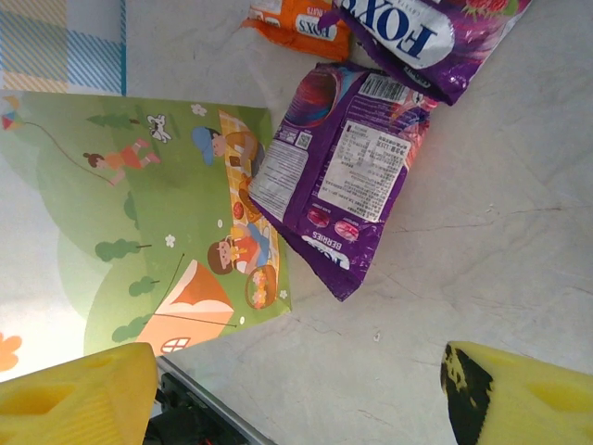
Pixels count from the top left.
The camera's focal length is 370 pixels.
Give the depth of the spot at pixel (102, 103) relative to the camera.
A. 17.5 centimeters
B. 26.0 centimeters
B
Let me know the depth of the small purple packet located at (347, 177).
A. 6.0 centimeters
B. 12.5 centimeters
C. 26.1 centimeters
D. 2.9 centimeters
C
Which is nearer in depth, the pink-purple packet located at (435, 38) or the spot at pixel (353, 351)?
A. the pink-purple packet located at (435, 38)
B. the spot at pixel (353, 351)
A
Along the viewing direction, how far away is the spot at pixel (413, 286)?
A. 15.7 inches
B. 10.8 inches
B
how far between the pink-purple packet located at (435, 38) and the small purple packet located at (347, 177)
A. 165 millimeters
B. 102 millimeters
B
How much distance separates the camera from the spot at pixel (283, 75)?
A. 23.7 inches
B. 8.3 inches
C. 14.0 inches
C
